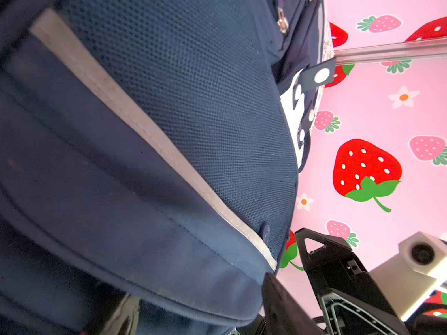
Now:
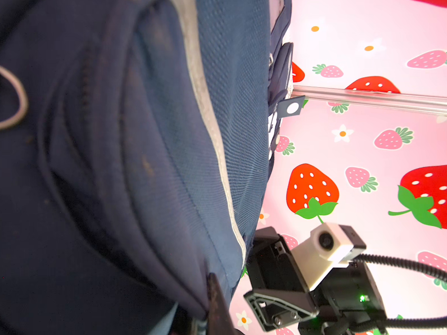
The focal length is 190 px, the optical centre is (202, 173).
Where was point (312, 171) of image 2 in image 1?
[364, 147]
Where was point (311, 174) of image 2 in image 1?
[363, 150]
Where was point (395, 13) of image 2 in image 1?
out of view
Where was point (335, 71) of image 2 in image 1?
[389, 22]
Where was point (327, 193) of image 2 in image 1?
[386, 171]
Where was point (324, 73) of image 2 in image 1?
[373, 28]
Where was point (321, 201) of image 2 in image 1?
[378, 180]
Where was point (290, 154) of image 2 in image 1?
[335, 130]
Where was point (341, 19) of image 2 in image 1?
out of view
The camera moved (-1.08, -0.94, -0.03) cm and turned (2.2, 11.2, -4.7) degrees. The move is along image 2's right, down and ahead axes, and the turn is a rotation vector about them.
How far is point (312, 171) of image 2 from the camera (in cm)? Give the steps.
Match in image 1: (364, 147)
Lens distortion: small
Corrected for the turn = (364, 147) rotated by (-2.2, -11.2, 4.7) degrees = (309, 167)
Disparity in y = 167 - 171 = -4 px, too small to triangulate
Depth ≈ 70.5 cm
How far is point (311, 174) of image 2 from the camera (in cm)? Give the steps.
Match in image 1: (363, 150)
Lens distortion: small
Corrected for the turn = (363, 150) rotated by (-2.2, -11.2, 4.7) degrees = (308, 170)
Disparity in y = 170 - 174 = -4 px, too small to triangulate
Depth ≈ 70.5 cm
